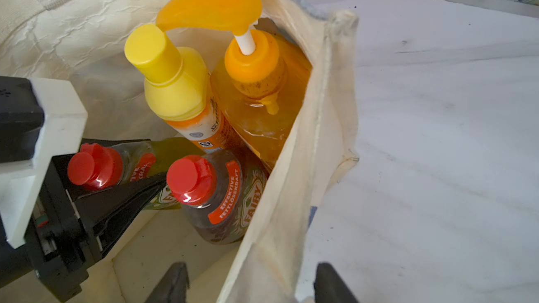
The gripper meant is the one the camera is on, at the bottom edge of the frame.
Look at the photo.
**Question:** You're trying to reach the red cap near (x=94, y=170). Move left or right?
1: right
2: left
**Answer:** 2

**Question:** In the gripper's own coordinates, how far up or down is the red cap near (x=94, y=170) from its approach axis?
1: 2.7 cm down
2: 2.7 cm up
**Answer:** 1

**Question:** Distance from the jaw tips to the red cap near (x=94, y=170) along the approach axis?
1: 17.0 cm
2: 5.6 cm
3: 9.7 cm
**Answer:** 3

